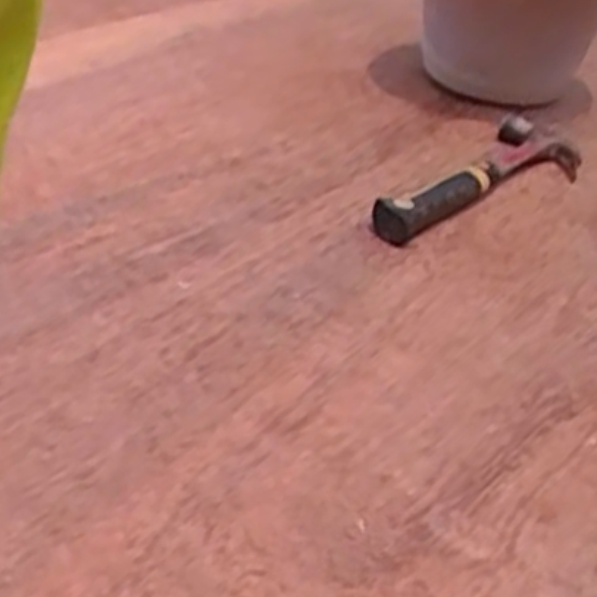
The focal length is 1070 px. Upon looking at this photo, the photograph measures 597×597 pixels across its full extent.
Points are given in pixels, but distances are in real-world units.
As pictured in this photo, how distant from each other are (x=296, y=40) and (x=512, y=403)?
2.338 ft

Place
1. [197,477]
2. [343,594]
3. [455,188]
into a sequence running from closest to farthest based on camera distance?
[343,594] < [197,477] < [455,188]

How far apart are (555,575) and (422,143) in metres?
0.525

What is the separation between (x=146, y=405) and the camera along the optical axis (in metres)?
0.655

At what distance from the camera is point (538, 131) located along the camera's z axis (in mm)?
958

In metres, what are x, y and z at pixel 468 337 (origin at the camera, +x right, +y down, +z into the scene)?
(0.121, 0.028, 0.765)

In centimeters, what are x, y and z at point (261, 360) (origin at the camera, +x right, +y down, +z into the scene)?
(-2.5, 4.1, 70.7)

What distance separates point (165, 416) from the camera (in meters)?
0.646

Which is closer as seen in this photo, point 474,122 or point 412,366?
point 412,366

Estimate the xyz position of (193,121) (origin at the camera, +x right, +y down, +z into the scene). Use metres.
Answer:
(-0.100, -0.168, 1.026)

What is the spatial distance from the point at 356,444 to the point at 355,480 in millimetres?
33

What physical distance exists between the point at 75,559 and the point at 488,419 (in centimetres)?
27.8

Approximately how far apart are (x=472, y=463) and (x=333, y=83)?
24.42 inches

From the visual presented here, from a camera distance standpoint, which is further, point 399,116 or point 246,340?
point 399,116

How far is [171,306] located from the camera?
29.42 inches

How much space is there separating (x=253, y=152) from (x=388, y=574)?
1.710 feet

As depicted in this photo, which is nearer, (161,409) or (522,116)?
(161,409)

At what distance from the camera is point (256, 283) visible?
0.787m

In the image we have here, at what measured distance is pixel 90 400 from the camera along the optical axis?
25.85 inches

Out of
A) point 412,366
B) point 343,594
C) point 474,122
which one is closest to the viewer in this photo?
point 343,594

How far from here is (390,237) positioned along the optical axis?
83.1 cm

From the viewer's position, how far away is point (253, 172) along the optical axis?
0.941m

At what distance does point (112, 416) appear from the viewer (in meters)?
0.643
